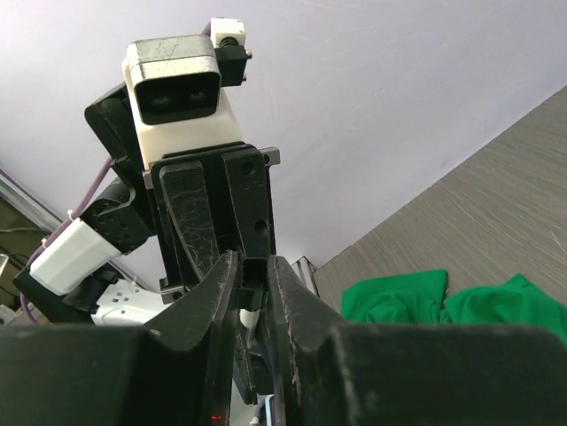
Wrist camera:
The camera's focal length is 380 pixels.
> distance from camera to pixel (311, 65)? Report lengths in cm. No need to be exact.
63 cm.
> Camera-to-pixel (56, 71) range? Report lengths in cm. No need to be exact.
59 cm.
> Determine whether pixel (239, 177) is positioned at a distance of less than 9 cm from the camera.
Nope.
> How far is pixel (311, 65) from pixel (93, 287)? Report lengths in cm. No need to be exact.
47 cm.
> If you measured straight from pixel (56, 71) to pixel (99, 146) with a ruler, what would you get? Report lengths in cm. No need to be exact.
13 cm.
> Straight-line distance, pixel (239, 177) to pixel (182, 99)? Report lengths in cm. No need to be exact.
5 cm.
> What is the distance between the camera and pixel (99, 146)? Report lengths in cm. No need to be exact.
64 cm.
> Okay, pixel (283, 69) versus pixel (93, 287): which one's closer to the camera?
Pixel (93, 287).
